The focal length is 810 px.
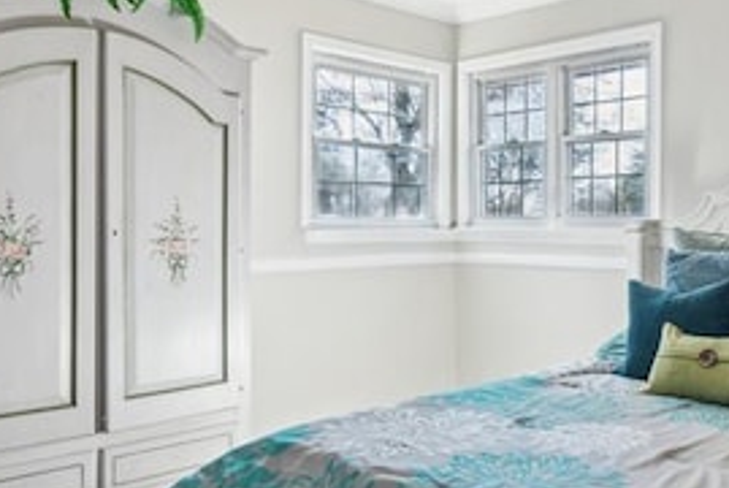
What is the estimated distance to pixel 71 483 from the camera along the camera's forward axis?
10.1ft

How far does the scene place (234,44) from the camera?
3500 millimetres

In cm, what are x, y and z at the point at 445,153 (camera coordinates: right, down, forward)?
(52, -55, 501)

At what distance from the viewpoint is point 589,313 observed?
4.18 metres

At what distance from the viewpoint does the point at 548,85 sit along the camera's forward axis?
448cm

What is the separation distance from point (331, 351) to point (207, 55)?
1.74 m

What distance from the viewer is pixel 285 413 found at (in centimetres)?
433

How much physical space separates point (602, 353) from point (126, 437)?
71.1 inches

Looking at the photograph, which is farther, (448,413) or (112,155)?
(112,155)

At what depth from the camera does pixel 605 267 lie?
13.5ft

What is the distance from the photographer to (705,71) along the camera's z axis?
3.70 meters

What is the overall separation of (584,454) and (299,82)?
3.03 metres

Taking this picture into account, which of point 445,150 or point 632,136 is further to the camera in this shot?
point 445,150

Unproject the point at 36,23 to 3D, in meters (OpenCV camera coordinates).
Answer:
(-1.06, -0.73, 3.06)

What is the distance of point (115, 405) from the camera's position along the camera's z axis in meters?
3.17

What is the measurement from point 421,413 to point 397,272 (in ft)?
8.30

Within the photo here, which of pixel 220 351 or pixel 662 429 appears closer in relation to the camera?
pixel 662 429

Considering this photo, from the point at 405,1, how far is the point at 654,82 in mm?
1574

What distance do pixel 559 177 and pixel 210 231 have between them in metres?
1.99

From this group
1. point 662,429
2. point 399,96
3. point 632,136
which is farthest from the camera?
point 399,96

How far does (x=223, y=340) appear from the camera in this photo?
3.46 meters

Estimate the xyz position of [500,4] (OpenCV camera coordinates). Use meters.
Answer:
(0.80, -1.38, 4.74)

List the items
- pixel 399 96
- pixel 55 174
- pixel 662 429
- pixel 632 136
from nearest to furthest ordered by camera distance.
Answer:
pixel 662 429 → pixel 55 174 → pixel 632 136 → pixel 399 96
